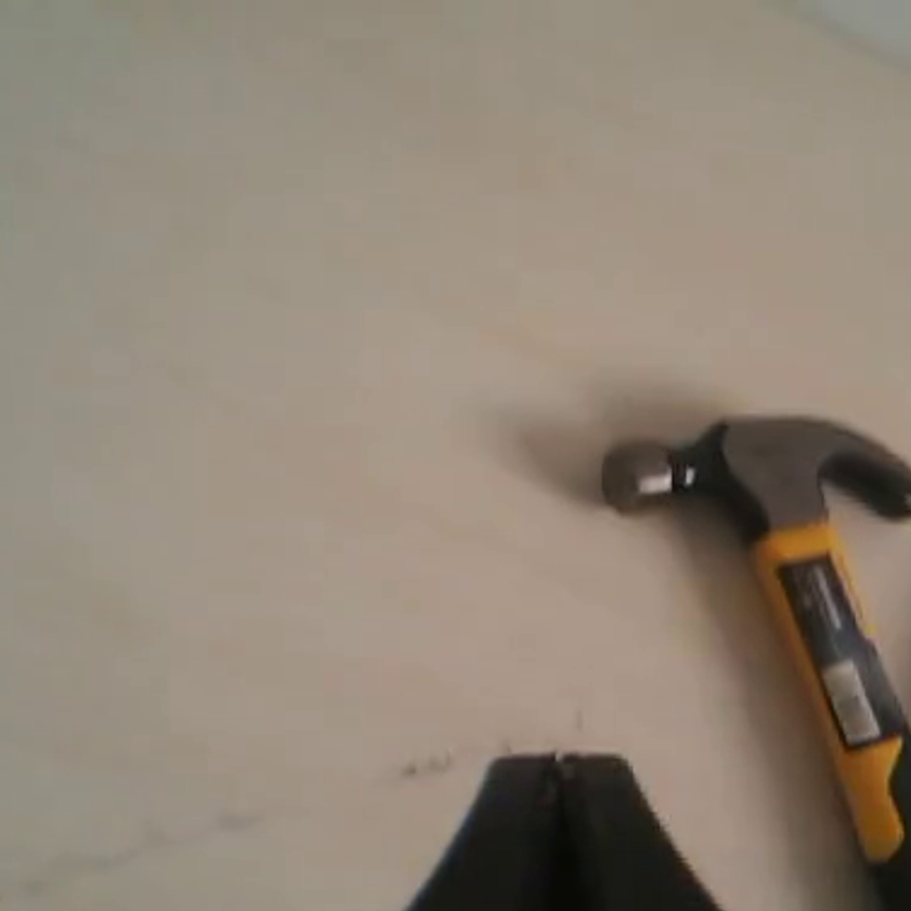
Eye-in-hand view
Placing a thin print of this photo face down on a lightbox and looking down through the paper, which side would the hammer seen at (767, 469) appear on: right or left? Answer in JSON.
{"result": "left"}
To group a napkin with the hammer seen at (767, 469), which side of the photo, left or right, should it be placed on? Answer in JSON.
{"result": "right"}
